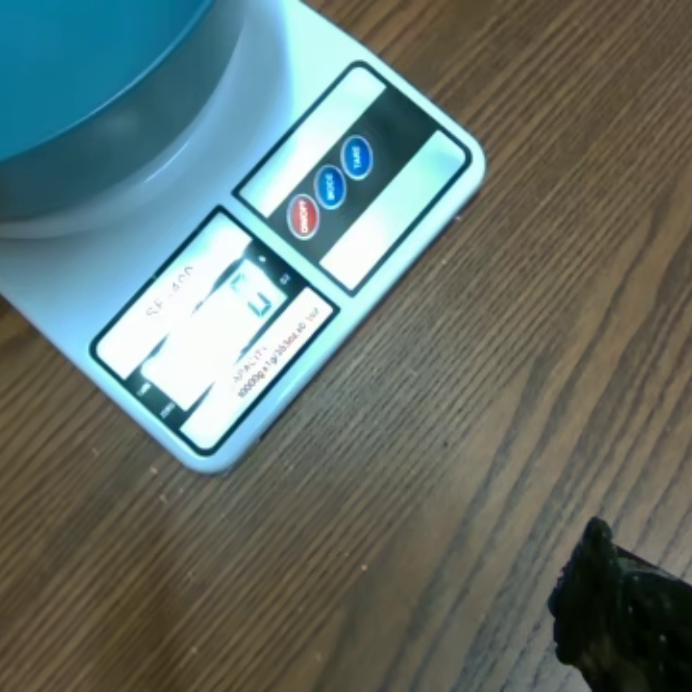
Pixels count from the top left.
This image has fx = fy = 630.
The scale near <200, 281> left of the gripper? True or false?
true
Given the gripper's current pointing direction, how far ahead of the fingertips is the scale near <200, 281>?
12.9 centimetres
